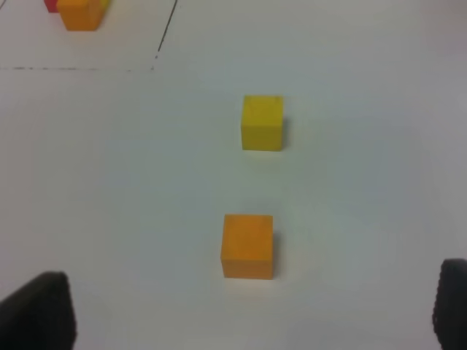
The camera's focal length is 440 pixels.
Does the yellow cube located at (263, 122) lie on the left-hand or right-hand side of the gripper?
Right.
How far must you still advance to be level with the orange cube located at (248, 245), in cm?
20.4 cm.
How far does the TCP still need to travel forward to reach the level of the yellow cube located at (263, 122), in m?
0.312 m.
